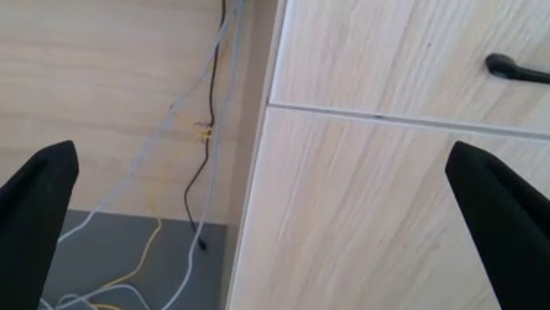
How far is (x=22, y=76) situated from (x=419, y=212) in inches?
32.21

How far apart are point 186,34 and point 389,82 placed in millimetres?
579

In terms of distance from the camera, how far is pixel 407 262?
21.62 inches

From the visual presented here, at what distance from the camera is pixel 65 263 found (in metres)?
1.111

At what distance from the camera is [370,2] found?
337mm

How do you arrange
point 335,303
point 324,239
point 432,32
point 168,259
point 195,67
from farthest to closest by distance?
point 168,259
point 195,67
point 335,303
point 324,239
point 432,32

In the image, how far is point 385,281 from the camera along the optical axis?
578mm

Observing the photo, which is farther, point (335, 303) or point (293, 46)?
point (335, 303)

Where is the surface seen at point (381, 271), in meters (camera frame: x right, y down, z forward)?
(0.120, 0.133, 0.563)

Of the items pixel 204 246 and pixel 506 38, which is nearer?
pixel 506 38

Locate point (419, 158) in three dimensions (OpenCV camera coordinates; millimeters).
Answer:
(124, 4, 435)

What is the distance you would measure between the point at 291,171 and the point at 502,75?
0.183m

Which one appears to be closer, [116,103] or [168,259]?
[116,103]

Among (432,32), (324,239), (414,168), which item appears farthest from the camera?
(324,239)

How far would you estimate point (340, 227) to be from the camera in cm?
50.5

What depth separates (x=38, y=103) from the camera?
0.988 meters

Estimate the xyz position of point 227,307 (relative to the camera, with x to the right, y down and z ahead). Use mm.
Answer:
(-63, 204, 638)

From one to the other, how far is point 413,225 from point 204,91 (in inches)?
22.69

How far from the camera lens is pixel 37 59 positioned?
918mm

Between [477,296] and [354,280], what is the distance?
148mm

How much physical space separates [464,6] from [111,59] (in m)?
0.728

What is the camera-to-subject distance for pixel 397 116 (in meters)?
0.403

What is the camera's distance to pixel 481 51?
1.188ft
